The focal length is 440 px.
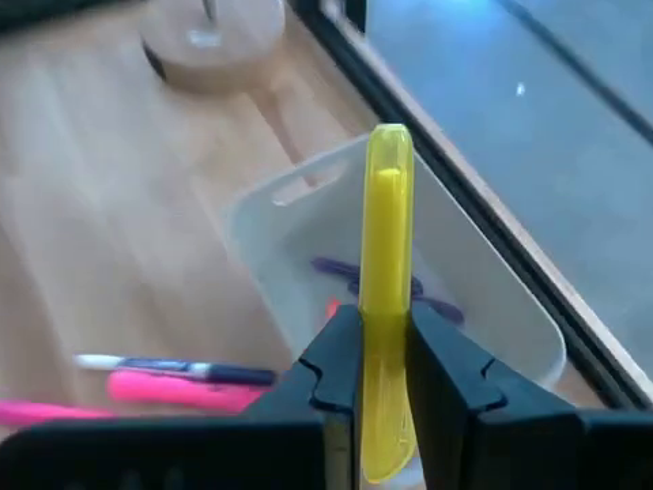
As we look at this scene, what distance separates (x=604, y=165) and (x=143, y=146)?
156.7 cm

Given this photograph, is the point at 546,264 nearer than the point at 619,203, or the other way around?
the point at 546,264

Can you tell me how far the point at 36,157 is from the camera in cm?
39.2

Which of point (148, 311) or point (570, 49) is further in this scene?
point (570, 49)

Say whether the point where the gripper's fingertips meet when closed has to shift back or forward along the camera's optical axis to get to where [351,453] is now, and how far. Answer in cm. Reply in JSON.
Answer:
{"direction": "back", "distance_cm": 4.4}

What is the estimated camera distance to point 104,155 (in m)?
0.395

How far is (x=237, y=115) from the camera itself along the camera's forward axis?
41.8cm

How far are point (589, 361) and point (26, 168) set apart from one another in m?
0.480

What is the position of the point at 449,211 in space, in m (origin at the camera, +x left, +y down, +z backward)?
(-0.083, -0.022, -0.294)

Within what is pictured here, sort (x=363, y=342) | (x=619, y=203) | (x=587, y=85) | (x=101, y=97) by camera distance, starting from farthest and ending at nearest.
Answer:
(x=587, y=85) → (x=619, y=203) → (x=101, y=97) → (x=363, y=342)

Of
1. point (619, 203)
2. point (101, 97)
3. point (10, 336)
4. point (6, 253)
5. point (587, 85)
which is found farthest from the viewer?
point (587, 85)

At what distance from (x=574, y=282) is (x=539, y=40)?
1.069 metres

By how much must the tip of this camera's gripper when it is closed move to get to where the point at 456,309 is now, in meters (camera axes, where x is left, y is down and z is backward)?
(-0.083, 0.030, -0.218)

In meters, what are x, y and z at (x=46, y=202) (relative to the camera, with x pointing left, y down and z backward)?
(0.232, -0.036, -0.373)

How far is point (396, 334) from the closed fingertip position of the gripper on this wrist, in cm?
2.0

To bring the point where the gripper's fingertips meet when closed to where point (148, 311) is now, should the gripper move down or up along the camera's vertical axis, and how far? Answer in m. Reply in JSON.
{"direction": "down", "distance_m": 0.031}

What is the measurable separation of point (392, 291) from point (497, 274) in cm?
21.2

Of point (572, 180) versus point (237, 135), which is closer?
point (237, 135)

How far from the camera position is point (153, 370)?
0.304 metres

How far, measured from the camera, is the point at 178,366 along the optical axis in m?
0.306

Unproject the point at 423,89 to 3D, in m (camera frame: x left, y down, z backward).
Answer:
(-0.365, -0.580, -1.625)

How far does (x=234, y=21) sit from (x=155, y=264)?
24.7 cm

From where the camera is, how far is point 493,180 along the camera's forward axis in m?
1.440

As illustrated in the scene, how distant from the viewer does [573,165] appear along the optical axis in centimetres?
147.2

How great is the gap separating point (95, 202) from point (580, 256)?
135.7 cm

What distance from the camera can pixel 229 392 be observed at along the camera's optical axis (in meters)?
0.295

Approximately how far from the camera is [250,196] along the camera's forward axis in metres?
0.287
